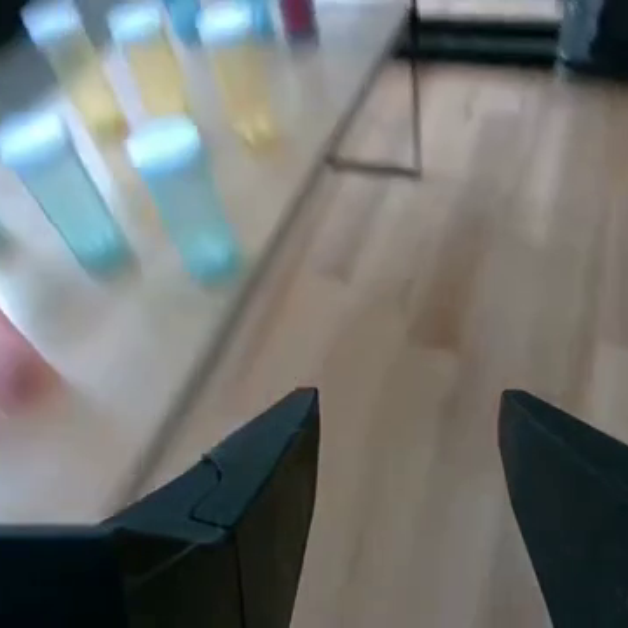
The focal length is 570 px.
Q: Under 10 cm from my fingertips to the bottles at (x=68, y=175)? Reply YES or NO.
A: NO
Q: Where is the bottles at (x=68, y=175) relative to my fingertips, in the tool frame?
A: 12.7 cm to the left, 3.3 cm up, 12.7 cm forward
